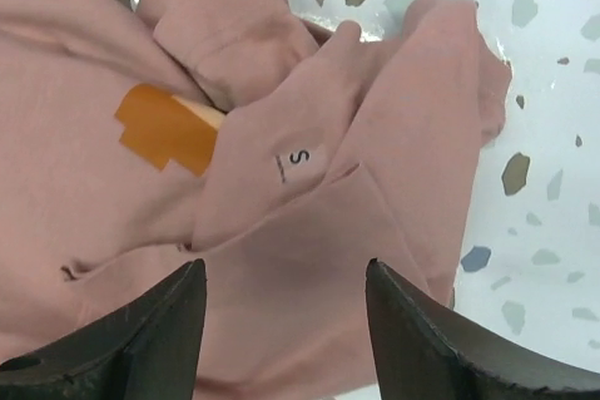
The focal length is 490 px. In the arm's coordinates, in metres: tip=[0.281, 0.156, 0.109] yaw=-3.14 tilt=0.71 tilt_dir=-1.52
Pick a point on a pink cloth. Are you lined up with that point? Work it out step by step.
Pink cloth: pixel (13, 188)
Going straight down, the gripper lands at: (289, 245)
Offset right in the image ≈ -0.126 m
Offset up in the image ≈ 0.017 m
Image right, in the arm's axes = (cos(yaw), sin(yaw)) = (cos(-3.14), sin(-3.14)) = (-1.000, -0.002)
Image up, in the arm's axes = (-sin(yaw), cos(yaw)) = (0.002, -1.000)
Move = offset right · image right + offset up · image up = -0.126 · (-1.000, -0.002) + 0.017 · (0.002, -1.000) = (0.126, -0.017) m
Goal = tip + move = (0.281, 0.156) + (0.126, -0.017) = (0.407, 0.139) m
Length of the move = √(0.126² + (-0.017)²) = 0.127 m
Lined up (within 0.02 m)? 0.127 ≥ 0.02, so no
